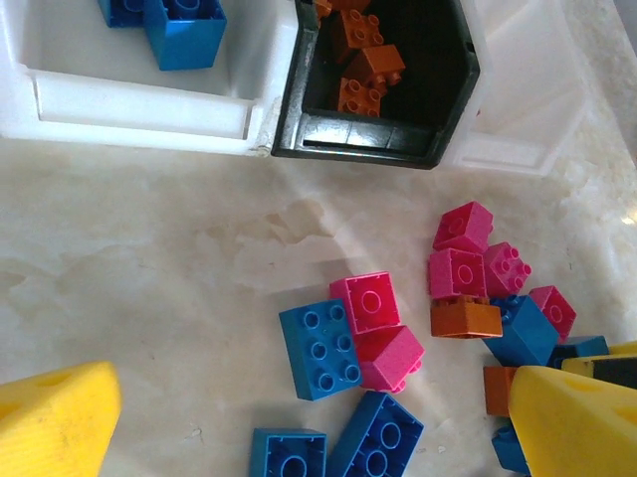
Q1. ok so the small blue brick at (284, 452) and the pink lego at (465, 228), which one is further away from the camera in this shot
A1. the pink lego

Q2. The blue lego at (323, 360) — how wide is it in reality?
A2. approximately 0.035 m

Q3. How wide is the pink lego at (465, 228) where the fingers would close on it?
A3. approximately 0.036 m

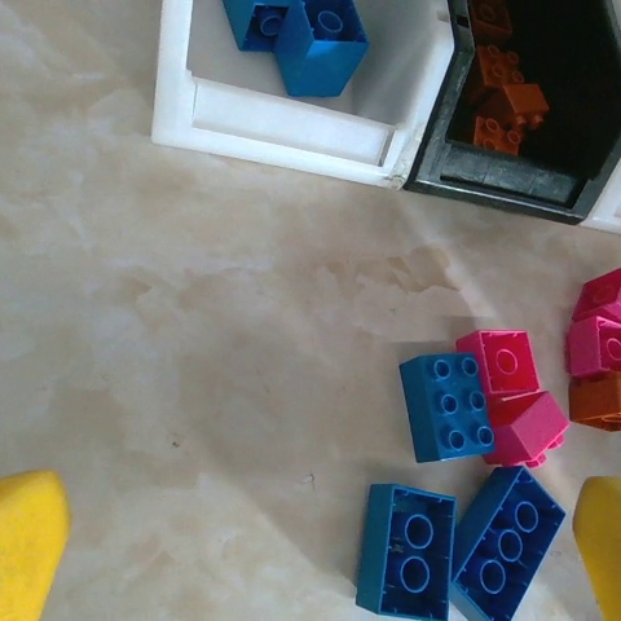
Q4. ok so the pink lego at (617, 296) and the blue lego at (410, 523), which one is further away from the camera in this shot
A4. the pink lego

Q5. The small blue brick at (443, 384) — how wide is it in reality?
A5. approximately 0.036 m

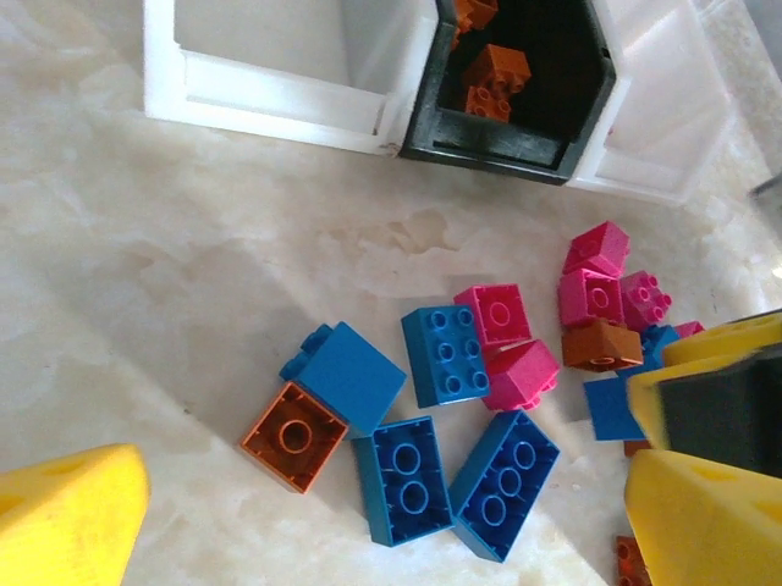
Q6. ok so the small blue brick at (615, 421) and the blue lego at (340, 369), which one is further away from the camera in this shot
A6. the small blue brick

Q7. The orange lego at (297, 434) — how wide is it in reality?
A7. approximately 0.032 m

